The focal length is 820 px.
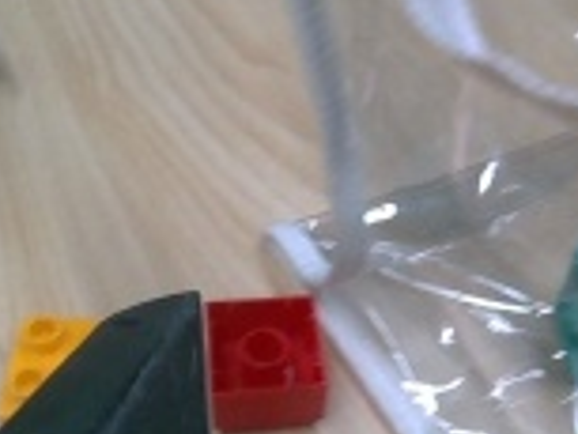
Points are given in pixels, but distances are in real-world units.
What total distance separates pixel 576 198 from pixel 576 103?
0.608 feet

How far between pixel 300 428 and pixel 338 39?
10.9cm

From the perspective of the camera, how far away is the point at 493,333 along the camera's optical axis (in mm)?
258

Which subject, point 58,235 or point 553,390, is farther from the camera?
point 58,235

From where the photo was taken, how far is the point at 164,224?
0.941ft

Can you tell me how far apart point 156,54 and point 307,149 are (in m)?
0.080

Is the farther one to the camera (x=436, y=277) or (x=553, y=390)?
(x=436, y=277)

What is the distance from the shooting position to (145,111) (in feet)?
1.071

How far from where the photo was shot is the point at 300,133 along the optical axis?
321 mm

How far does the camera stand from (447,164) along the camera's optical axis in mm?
313

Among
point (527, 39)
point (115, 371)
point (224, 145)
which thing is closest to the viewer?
point (115, 371)

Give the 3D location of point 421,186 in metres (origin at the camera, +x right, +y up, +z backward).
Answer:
(0.050, 0.011, -0.301)

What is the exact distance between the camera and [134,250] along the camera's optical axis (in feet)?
0.914

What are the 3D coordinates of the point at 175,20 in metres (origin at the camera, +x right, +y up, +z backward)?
(-0.046, 0.083, -0.368)

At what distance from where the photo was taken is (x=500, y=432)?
0.233 metres

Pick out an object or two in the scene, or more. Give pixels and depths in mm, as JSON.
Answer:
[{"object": "red brick", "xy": [262, 360], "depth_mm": 233}]

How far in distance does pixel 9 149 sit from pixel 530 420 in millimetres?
203

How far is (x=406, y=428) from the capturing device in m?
0.230
